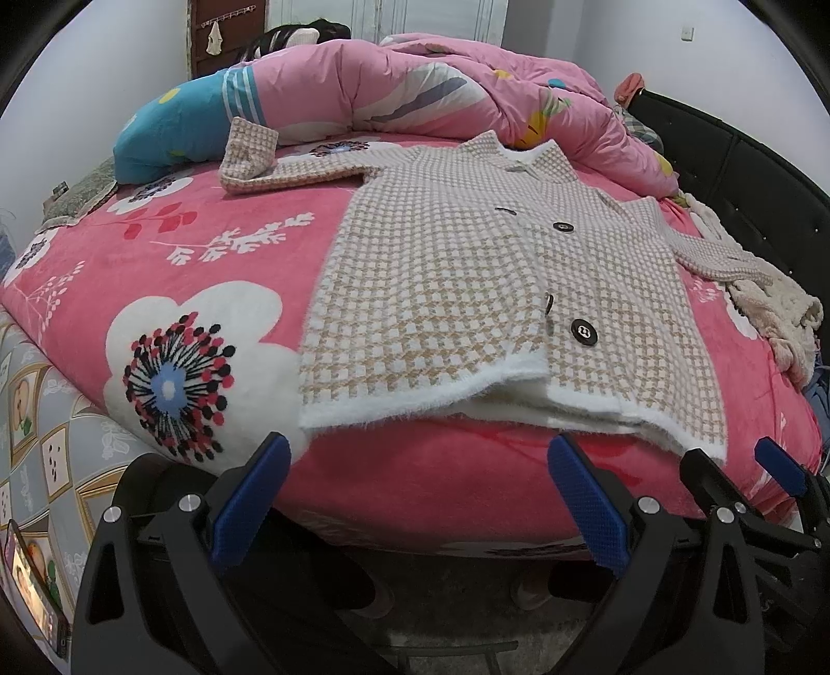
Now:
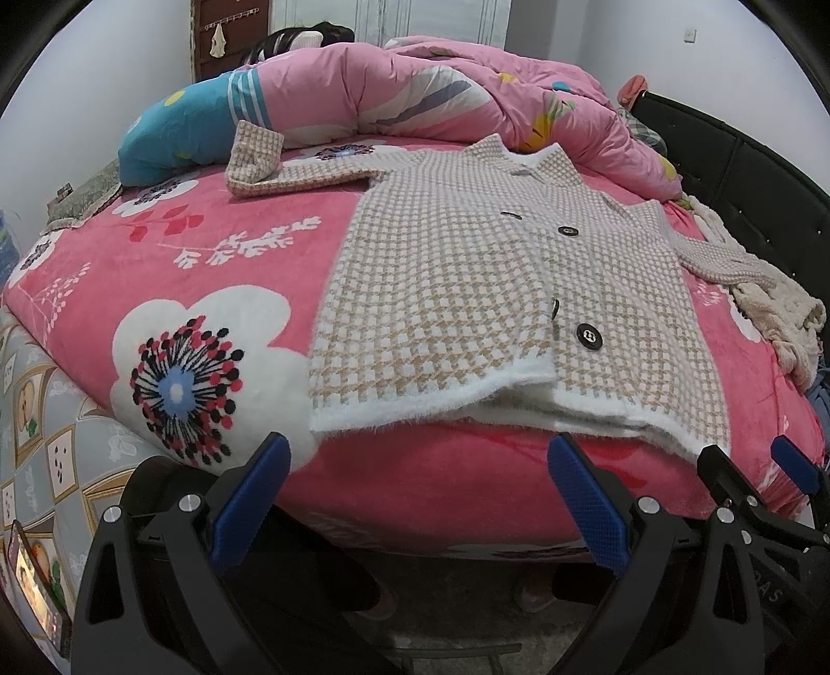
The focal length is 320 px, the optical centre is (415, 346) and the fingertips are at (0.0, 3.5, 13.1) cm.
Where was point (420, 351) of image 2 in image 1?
[411, 347]
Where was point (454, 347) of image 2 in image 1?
[446, 342]
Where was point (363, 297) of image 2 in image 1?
[355, 293]
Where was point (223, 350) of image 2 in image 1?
[215, 346]
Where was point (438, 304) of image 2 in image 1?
[430, 299]
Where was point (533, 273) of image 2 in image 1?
[526, 268]
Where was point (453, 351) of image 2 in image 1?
[445, 347]
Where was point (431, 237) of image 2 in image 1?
[424, 233]
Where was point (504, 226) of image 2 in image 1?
[498, 222]
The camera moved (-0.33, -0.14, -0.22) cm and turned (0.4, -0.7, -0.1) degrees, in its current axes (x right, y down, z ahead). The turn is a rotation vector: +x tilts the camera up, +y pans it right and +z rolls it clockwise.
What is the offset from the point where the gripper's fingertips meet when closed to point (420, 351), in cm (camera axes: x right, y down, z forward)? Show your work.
Same point in image 1: (411, 347)
Lens distortion: small
Corrected for the turn = (411, 347) rotated by (-0.4, 0.7, 0.1) degrees = (415, 349)
Shift in x = 415 - 420 = -5 px, too small to triangulate
Estimated depth ~ 20.6 cm
Right of the camera = (x - centre x) * depth / focal length = (420 - 415) * 20.6 / 320 = 0.3 cm
Down from the camera = (y - centre y) * depth / focal length = (351 - 346) * 20.6 / 320 = 0.3 cm
Offset = (right, down, depth) - fingertips = (0.3, 0.3, 20.6) - (0.0, 3.5, 13.1) = (0.3, -3.2, 7.5) cm
Would closing now pinch that exact spot? no
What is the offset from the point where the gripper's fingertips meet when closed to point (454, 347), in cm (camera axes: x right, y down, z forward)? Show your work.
Same point in image 1: (446, 342)
Lens distortion: small
Corrected for the turn = (446, 342) rotated by (-0.4, 0.7, 0.1) degrees = (450, 344)
Shift in x = 450 - 454 = -4 px, too small to triangulate
Estimated depth ~ 21.2 cm
Right of the camera = (x - centre x) * depth / focal length = (454 - 415) * 21.2 / 320 = 2.6 cm
Down from the camera = (y - centre y) * depth / focal length = (347 - 346) * 21.2 / 320 = 0.1 cm
Offset = (right, down, depth) - fingertips = (2.6, 0.1, 21.2) - (0.0, 3.5, 13.1) = (2.6, -3.4, 8.1) cm
Would closing now pinch that exact spot? no
